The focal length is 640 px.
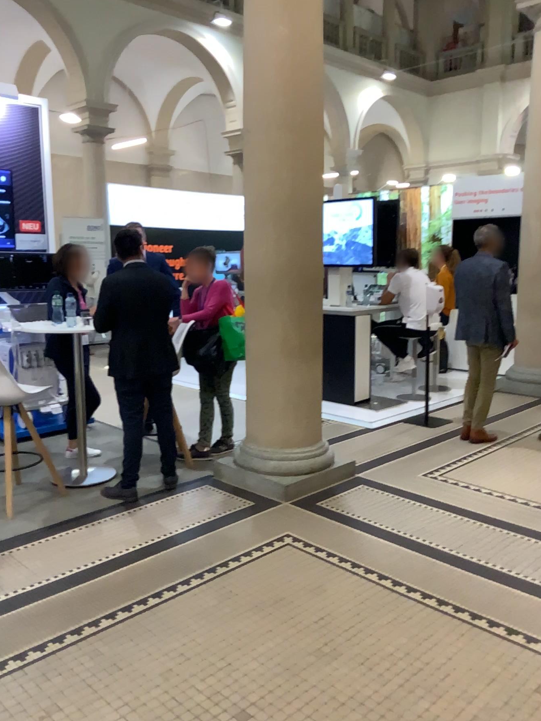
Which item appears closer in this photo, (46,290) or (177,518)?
(177,518)

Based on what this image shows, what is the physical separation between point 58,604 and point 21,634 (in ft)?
0.80

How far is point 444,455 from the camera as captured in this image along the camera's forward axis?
492cm

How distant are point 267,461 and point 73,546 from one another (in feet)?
4.61

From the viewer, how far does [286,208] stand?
4.00 m

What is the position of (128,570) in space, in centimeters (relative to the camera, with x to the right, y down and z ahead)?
(-70, 103, 317)

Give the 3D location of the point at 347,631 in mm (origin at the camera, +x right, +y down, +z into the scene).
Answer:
(316, 1116, 2663)

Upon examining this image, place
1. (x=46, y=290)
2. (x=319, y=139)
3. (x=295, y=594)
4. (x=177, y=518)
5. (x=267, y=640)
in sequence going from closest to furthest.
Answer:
(x=267, y=640)
(x=295, y=594)
(x=177, y=518)
(x=319, y=139)
(x=46, y=290)

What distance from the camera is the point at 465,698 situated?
226 centimetres

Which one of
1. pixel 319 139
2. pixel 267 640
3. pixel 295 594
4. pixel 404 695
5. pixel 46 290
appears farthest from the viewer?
pixel 46 290

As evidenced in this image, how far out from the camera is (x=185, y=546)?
135 inches

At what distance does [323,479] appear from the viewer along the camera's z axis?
438cm

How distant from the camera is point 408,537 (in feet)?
11.6

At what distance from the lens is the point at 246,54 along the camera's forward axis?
13.0 ft

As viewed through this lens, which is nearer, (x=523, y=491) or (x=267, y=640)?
(x=267, y=640)

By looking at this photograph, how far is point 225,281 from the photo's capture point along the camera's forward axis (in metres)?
4.86

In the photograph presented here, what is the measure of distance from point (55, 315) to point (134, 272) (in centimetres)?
96

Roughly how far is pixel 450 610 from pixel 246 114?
3040 mm

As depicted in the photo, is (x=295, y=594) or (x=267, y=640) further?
(x=295, y=594)

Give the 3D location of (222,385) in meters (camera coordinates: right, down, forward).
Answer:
(-0.36, 0.19, 4.86)

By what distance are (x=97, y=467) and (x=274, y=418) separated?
1.37 metres

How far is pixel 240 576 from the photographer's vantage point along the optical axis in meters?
3.10

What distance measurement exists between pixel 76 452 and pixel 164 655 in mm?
2625
